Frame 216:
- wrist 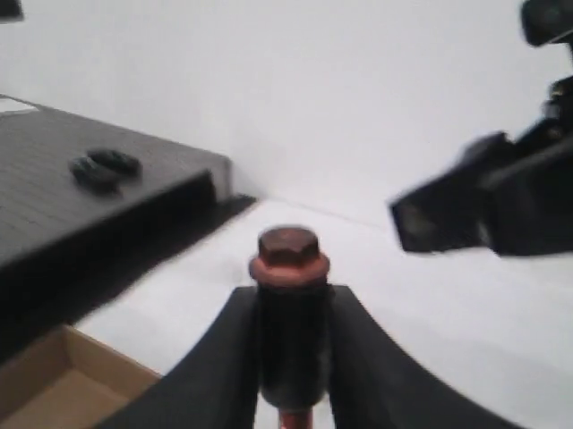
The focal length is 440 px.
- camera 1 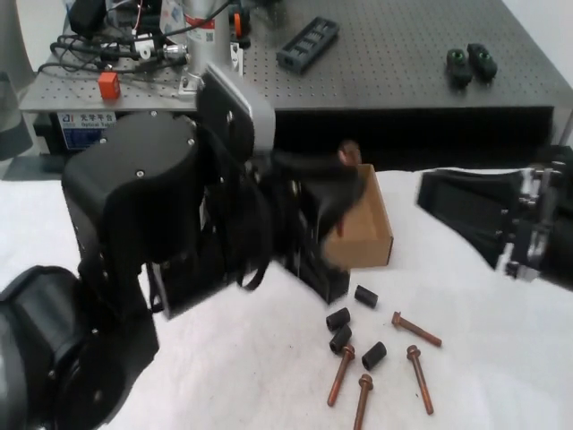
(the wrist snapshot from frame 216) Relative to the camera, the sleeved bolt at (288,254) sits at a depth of 9.9 centimetres.
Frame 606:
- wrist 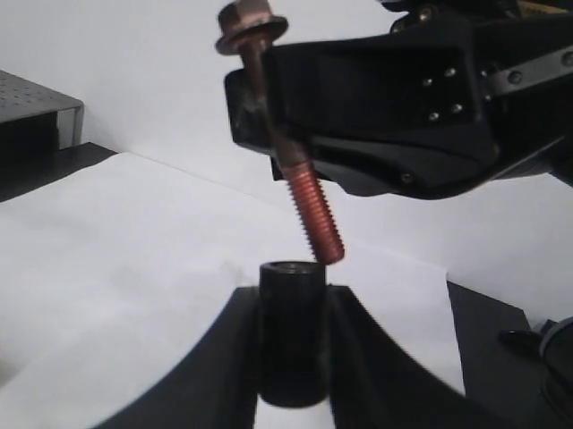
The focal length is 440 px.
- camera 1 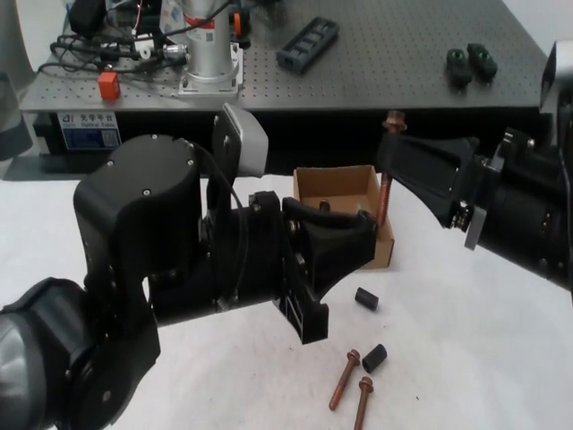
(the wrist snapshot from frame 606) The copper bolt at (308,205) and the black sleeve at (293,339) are 4.6 centimetres apart.
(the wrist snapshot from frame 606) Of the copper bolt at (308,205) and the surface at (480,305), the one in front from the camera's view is the copper bolt at (308,205).
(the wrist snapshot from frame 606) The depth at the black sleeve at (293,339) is 10.3 centimetres.
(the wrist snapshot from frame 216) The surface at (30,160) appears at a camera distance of 77.2 centimetres.
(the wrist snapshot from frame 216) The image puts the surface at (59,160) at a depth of 77.7 centimetres.
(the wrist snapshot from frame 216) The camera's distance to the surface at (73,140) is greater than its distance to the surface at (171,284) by 28.2 centimetres.
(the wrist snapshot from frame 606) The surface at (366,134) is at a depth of 14.1 centimetres.
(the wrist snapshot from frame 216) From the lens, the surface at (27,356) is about 40.8 centimetres away.
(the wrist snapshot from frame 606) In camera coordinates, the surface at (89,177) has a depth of 64.7 centimetres.
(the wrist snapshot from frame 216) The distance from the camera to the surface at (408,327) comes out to 52.1 centimetres.
